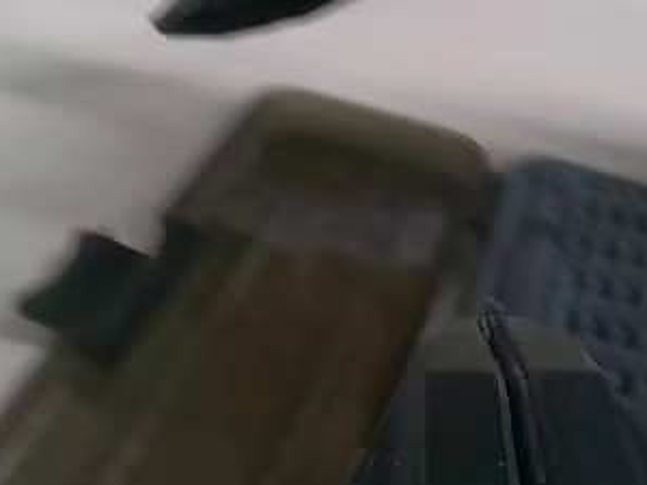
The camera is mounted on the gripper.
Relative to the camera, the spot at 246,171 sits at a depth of 10.6 in.
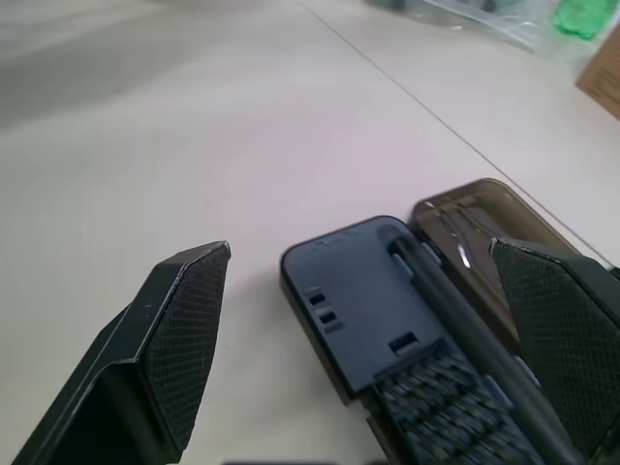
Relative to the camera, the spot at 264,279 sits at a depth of 7.7 in.
